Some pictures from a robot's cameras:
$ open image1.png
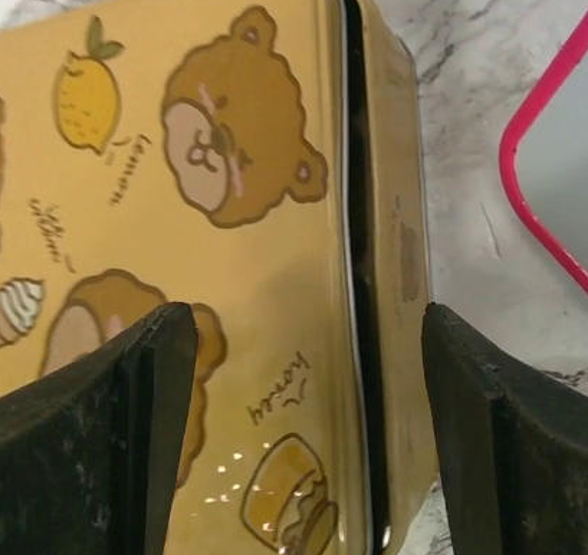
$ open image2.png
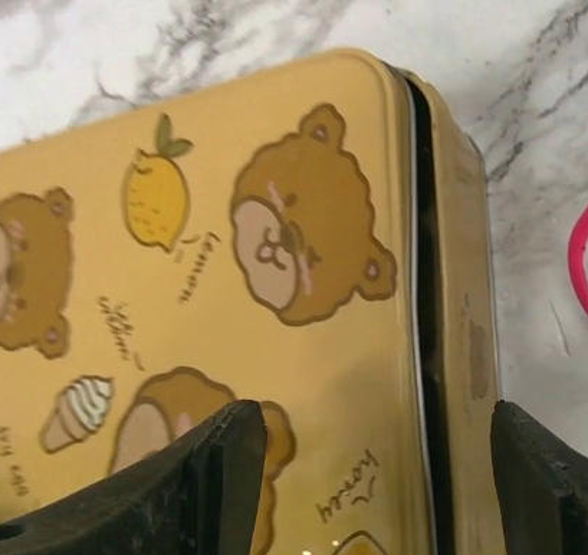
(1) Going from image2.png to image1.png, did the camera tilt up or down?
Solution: down
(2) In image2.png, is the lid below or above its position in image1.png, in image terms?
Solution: below
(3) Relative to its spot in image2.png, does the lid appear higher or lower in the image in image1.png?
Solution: higher
